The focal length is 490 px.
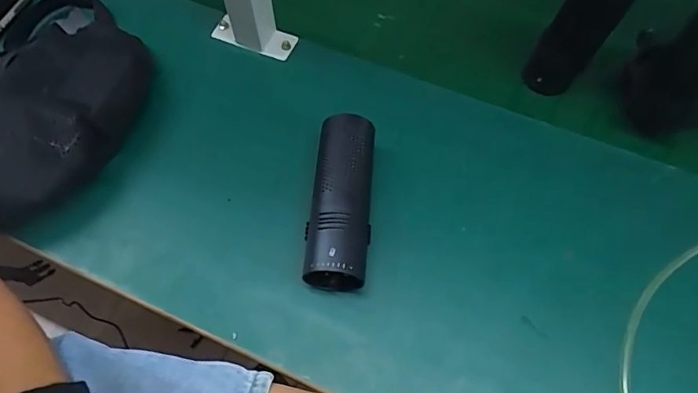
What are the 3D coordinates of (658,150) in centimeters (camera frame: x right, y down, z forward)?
(35.0, -5.2, 55.8)

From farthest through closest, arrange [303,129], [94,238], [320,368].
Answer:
[303,129] > [94,238] > [320,368]

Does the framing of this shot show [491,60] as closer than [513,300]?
No

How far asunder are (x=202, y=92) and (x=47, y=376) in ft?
1.405

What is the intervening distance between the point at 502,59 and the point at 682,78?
19.20 inches

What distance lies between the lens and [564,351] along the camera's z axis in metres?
0.434

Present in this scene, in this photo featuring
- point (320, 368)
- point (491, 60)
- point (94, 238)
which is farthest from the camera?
point (491, 60)

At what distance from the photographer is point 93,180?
1.580 feet

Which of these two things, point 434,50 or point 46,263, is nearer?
point 46,263

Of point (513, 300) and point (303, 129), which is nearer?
point (513, 300)

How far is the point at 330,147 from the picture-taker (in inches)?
18.18

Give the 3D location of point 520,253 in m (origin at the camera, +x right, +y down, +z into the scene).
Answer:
(0.161, 0.054, 0.457)

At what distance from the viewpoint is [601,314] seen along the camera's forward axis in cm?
43.8

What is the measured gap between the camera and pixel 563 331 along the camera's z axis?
1.443ft

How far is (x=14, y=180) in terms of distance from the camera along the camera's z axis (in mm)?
458

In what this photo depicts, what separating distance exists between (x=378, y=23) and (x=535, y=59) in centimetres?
64.8

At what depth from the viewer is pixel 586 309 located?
17.39 inches

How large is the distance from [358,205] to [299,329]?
124 millimetres

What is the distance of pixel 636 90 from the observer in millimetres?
535

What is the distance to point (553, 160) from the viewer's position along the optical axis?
0.491m

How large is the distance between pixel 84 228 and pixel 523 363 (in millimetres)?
426

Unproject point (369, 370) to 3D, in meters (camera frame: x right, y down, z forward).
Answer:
(0.018, 0.151, 0.420)

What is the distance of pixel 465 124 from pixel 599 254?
189 millimetres
